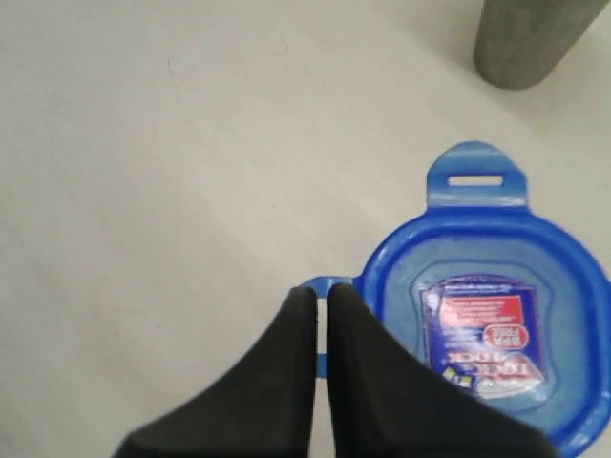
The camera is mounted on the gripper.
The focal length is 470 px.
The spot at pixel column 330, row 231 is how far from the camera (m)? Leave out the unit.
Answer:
0.349
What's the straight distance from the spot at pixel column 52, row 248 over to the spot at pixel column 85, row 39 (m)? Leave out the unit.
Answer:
0.187
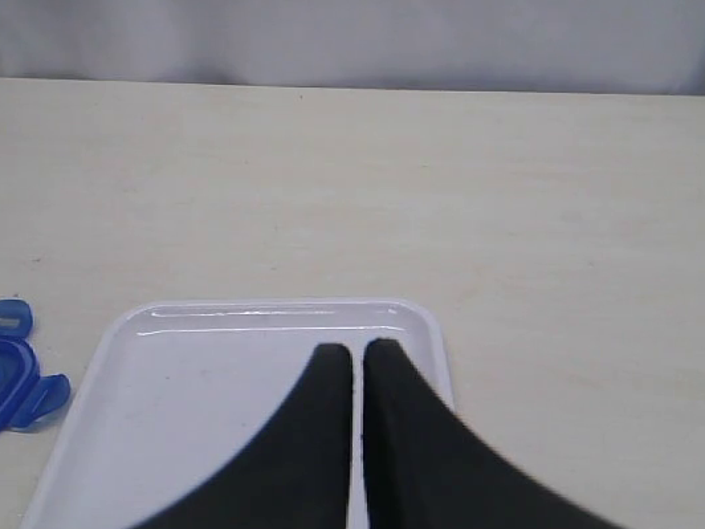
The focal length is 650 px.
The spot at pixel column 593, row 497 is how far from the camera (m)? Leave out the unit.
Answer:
0.314
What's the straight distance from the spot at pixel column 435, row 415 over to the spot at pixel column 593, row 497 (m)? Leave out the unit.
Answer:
0.262
